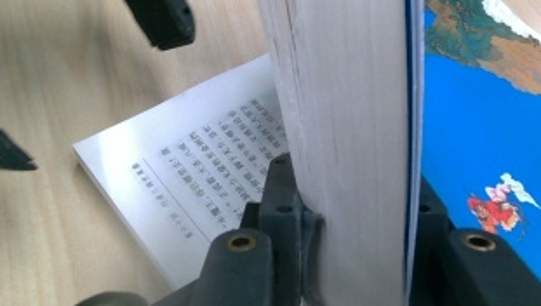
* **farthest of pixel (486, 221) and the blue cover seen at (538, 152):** The blue cover seen at (538, 152).
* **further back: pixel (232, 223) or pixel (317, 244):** Pixel (232, 223).
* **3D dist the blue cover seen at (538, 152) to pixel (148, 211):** 0.189 m.
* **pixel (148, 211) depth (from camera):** 0.142 m.
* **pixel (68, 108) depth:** 0.170 m.
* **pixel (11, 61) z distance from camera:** 0.177 m.
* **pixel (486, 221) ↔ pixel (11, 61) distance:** 0.222 m.
